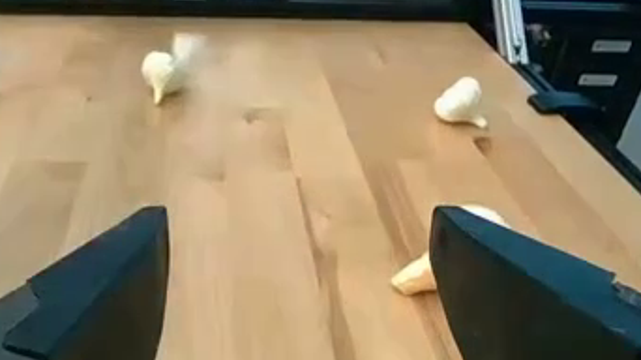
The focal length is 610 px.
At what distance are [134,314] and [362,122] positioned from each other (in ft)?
1.331

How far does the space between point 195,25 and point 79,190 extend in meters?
0.300

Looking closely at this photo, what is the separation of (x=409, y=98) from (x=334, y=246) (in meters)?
0.208

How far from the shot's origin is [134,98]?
472 mm

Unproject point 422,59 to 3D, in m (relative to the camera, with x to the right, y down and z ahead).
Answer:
(0.097, -0.118, 0.599)

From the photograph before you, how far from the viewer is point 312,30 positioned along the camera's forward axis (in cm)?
63.0

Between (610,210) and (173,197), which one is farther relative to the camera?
(610,210)

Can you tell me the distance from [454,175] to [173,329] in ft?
0.743

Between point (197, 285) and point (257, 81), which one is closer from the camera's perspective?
point (197, 285)

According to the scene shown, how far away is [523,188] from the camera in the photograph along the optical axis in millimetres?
427

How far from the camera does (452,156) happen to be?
45.2 cm

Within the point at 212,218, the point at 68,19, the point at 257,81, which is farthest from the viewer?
the point at 68,19

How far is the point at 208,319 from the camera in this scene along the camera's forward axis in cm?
29.8

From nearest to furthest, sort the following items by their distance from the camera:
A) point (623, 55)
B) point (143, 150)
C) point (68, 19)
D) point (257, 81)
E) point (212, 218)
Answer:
point (212, 218) → point (143, 150) → point (257, 81) → point (68, 19) → point (623, 55)

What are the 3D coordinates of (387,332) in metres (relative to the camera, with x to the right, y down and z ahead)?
(0.031, 0.074, 0.307)

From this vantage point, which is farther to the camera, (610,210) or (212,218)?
(610,210)

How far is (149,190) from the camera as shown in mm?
377

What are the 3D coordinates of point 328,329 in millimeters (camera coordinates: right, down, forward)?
(3, 72, 305)

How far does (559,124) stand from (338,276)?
26.9cm

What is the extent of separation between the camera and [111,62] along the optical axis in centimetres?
52.4

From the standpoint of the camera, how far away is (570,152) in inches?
18.63

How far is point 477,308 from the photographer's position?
9.5cm

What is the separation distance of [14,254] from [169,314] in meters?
0.097
